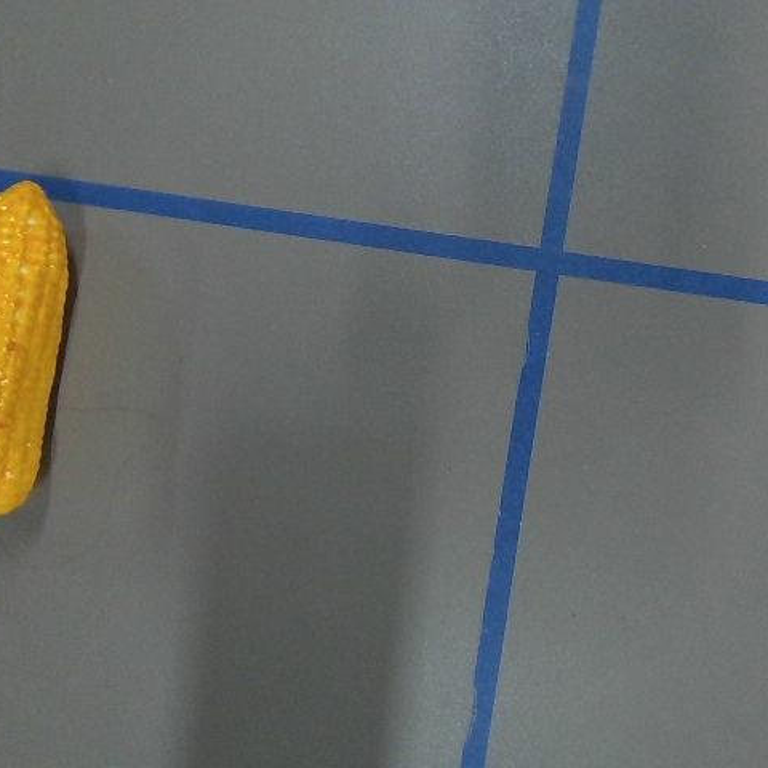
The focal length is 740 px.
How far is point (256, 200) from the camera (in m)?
0.32
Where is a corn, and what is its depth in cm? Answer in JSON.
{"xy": [12, 260], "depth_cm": 28.7}
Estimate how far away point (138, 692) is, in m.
0.32
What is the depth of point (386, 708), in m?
0.32
